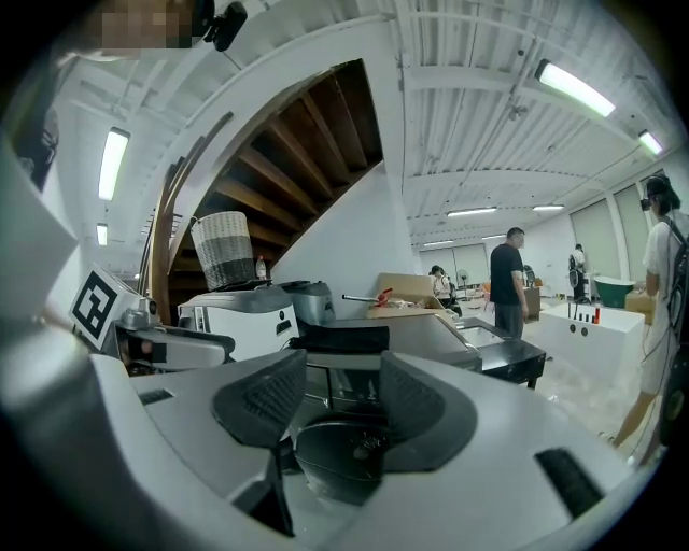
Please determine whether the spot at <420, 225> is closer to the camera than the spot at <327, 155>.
No

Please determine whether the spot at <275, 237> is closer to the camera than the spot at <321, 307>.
No

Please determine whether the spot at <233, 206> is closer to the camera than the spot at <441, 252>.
Yes

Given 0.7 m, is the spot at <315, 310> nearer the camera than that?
No

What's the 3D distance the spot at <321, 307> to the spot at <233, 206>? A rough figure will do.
Roughly 1.2 m

